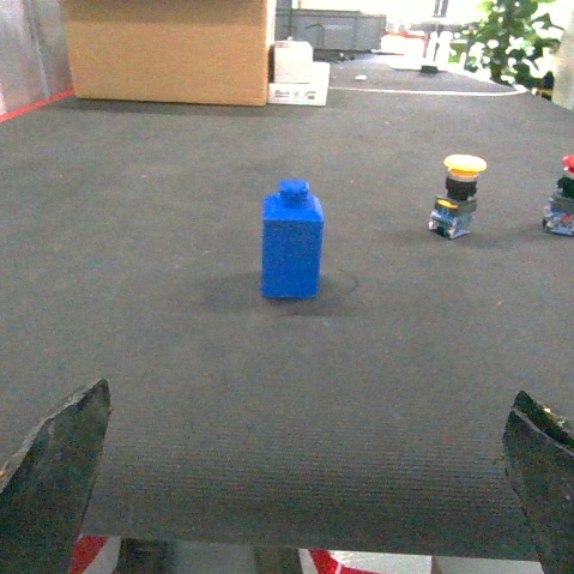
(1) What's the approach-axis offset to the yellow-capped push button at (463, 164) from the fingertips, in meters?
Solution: The yellow-capped push button at (463, 164): 0.40 m.
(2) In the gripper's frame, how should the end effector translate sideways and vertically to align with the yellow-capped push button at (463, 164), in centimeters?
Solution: You'd move 19 cm to the right and 6 cm down.
